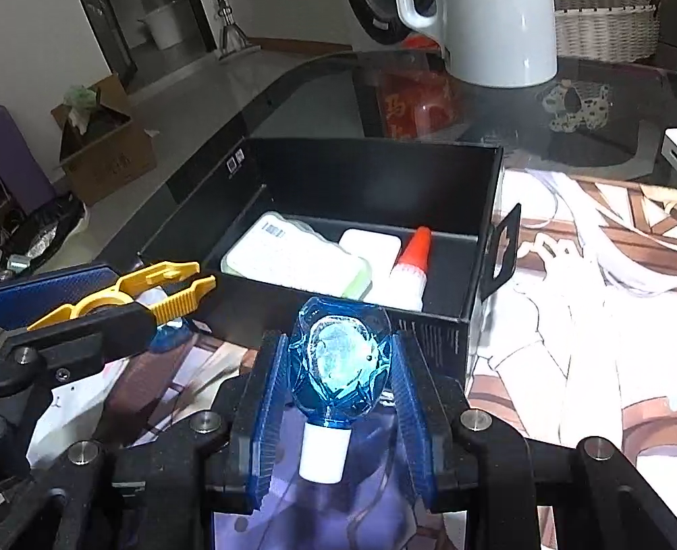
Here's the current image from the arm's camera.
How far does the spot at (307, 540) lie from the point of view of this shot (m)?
The spot at (307, 540) sits 0.161 m from the camera.
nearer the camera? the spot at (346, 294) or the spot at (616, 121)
Of the spot at (346, 294) and the spot at (616, 121), the camera is closer to the spot at (346, 294).
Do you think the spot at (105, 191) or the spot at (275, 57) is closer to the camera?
Between the spot at (105, 191) and the spot at (275, 57), the one more in the foreground is the spot at (105, 191).
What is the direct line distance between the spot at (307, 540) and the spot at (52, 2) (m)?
distance from the spot at (307, 540) to the spot at (52, 2) is roughly 1.854 m
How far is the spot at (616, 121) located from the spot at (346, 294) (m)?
The distance separating the spot at (616, 121) and the spot at (346, 294) is roughly 0.331 m.
